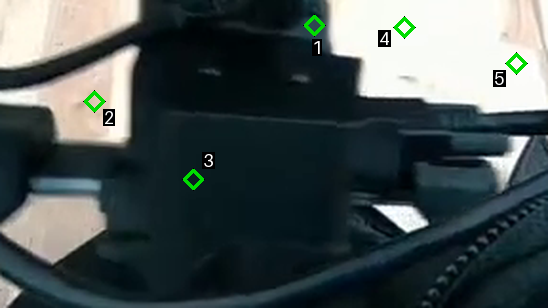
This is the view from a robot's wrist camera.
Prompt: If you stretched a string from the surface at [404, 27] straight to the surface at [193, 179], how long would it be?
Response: Around 16 inches, point to point.

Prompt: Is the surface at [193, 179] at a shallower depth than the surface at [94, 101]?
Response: Yep.

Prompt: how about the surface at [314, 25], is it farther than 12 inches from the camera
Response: Nope.

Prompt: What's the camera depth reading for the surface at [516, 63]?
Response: 20 inches from the camera.

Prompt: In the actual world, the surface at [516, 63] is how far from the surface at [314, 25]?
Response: About 16 inches.

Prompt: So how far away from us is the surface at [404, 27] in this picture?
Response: It's about 20 inches away.

